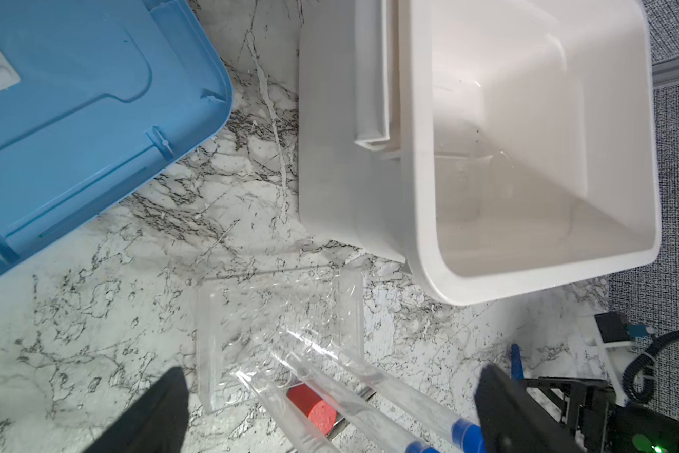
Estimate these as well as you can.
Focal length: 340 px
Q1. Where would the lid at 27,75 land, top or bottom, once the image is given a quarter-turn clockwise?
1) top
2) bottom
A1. 1

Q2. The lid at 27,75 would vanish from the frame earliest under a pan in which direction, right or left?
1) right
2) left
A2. 1

